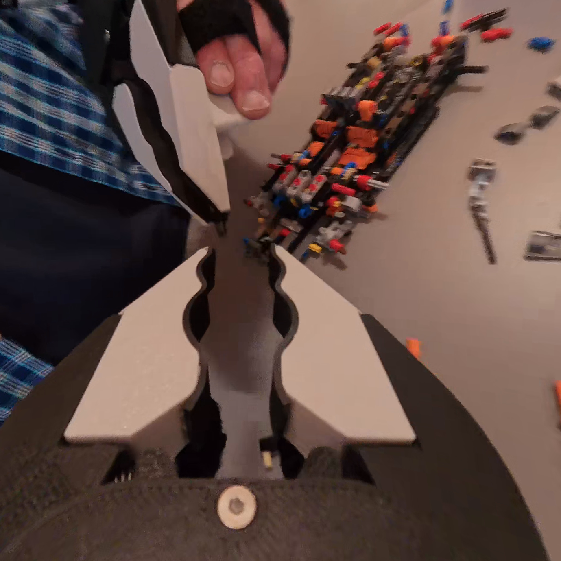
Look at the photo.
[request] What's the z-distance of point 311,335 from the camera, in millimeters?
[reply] 89 millimeters
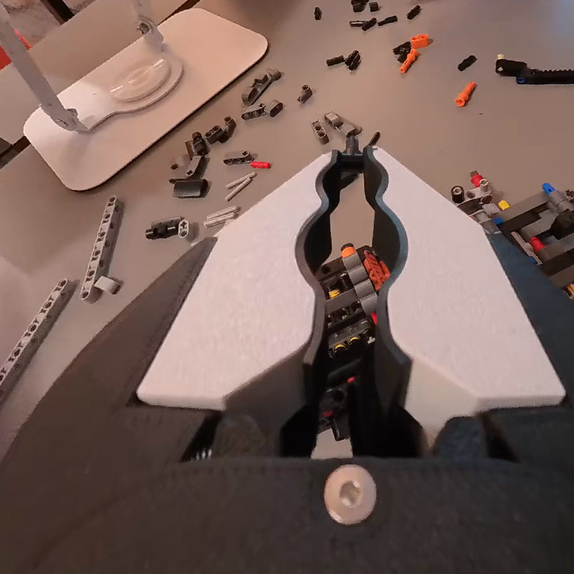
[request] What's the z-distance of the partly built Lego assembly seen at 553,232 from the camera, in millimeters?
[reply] 215 millimeters
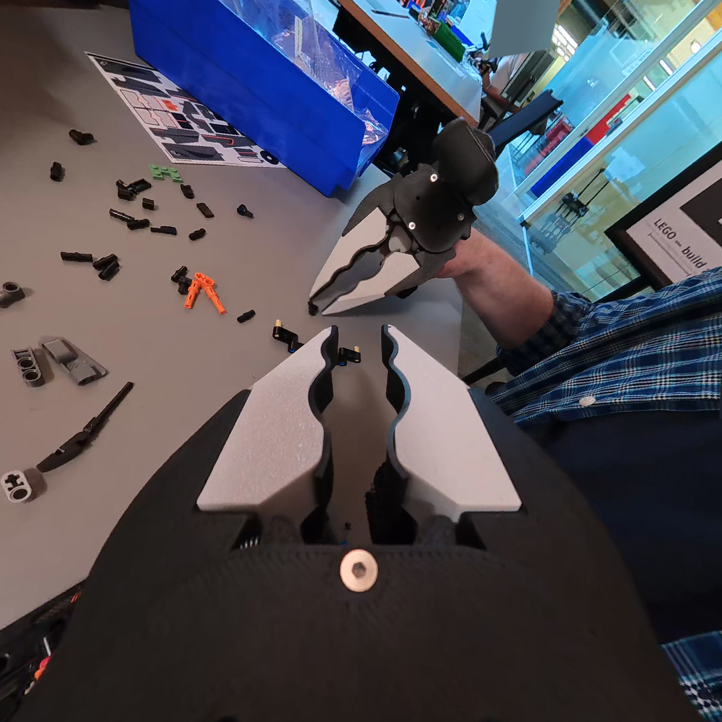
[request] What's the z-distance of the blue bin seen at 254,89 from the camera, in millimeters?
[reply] 341 millimeters
